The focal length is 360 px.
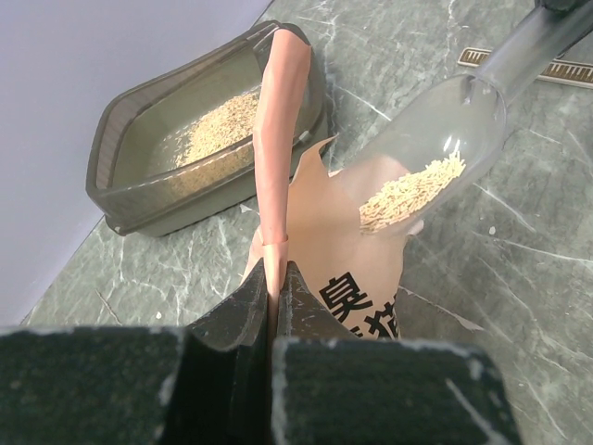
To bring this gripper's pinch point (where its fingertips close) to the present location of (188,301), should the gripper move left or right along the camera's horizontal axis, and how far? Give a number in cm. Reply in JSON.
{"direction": "left", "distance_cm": 12.8}

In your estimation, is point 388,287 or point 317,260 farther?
point 388,287

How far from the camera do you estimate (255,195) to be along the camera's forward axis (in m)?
0.490

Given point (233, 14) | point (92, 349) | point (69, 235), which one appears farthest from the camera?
point (233, 14)

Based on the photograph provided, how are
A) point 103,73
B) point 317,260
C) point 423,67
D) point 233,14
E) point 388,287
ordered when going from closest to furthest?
1. point 317,260
2. point 388,287
3. point 423,67
4. point 103,73
5. point 233,14

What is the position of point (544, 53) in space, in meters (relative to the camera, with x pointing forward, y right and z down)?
(0.197, 0.137, -0.094)

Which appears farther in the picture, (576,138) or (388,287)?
(576,138)

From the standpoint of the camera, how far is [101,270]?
572 mm

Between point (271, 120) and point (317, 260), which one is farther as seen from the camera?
point (317, 260)

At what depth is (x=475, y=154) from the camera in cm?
19.5

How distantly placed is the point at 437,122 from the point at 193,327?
0.603 ft

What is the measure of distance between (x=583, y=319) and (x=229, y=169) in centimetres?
35.6

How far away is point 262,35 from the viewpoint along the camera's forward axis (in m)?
0.513

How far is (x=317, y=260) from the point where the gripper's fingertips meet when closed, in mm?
28

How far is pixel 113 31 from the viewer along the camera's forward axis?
0.579 m

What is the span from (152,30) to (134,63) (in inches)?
2.58

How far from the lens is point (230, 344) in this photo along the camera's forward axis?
0.221ft

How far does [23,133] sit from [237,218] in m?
0.362

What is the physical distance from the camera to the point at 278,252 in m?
0.122

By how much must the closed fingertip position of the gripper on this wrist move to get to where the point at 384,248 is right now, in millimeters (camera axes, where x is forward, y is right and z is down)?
(49, 54, -5)

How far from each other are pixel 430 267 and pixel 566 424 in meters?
0.145

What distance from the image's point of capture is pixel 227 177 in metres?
0.428

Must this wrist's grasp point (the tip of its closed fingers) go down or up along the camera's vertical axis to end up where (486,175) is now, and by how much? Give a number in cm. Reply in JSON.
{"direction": "up", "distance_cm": 6.6}

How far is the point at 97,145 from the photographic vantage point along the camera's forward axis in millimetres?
518

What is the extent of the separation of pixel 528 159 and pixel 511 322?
156 millimetres

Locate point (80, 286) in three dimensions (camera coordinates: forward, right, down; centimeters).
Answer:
(57.7, -34.5, 10.0)

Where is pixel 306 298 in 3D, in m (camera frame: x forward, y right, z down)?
(0.100, 0.003, 0.020)
